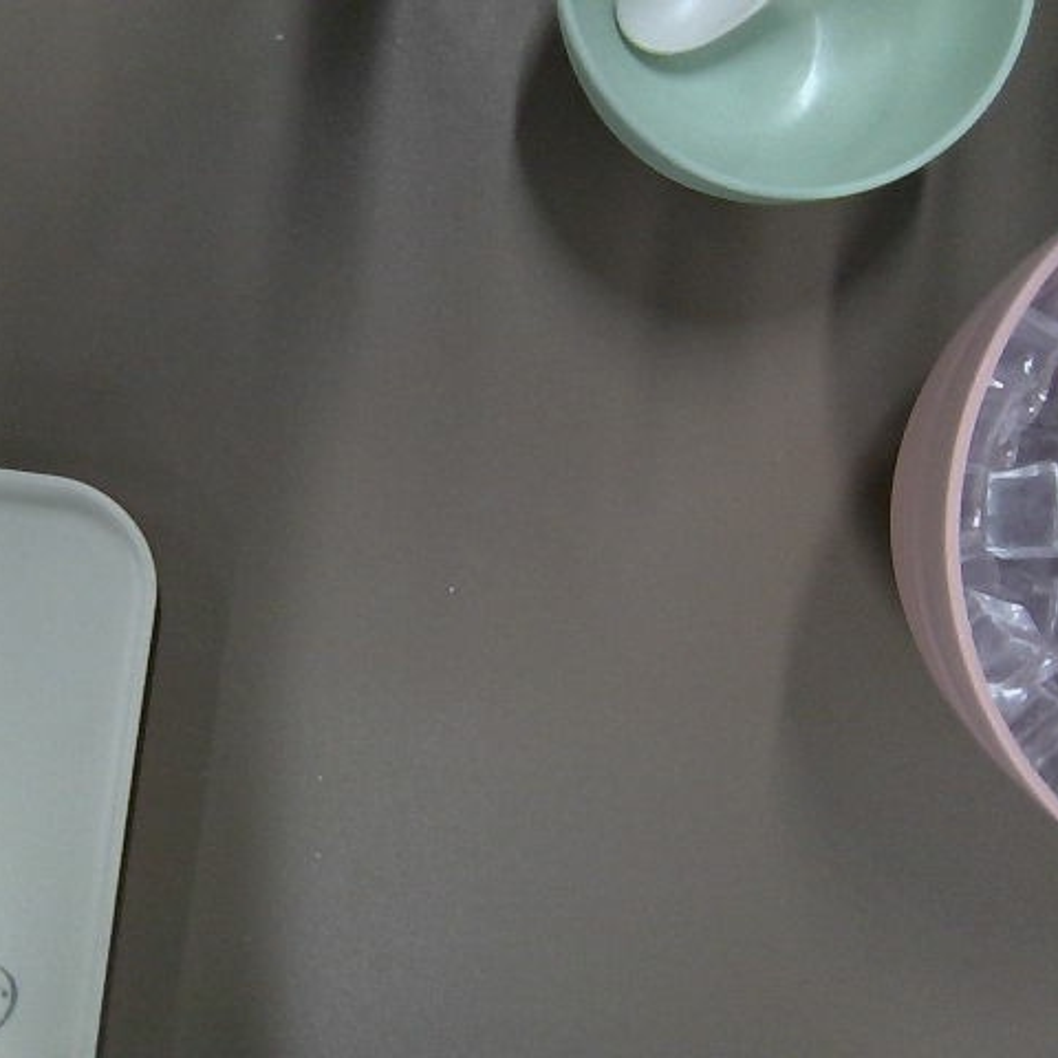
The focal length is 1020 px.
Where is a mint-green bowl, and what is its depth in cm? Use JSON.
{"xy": [829, 98], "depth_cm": 32.4}
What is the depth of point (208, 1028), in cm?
33.5
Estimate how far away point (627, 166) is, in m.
0.333
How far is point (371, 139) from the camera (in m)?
0.329
